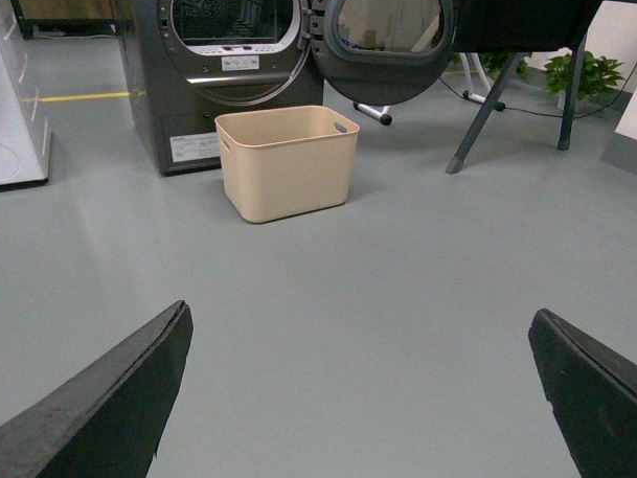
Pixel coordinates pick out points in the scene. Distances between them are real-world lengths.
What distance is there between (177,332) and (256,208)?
3.532 ft

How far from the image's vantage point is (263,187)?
44.34 inches

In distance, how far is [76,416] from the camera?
0.207 ft

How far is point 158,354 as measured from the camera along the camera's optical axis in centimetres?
8.2

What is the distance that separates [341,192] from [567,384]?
3.936 feet

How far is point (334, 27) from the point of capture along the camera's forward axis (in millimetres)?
1215

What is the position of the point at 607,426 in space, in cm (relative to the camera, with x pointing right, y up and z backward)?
(5.4, -3.5, -7.7)

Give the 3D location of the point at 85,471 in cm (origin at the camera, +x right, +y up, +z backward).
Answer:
(-3.6, -3.6, -6.3)

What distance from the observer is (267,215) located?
3.850ft

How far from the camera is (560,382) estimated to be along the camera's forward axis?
0.284ft

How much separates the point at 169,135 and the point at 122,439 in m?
1.306

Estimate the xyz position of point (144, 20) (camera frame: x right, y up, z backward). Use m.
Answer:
(-0.457, 0.575, -1.093)

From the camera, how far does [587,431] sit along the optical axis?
0.080m

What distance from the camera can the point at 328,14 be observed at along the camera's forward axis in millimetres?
1202

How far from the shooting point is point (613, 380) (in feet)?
0.245

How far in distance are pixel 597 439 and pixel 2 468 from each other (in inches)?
3.86

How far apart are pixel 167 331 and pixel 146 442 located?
0.022 m
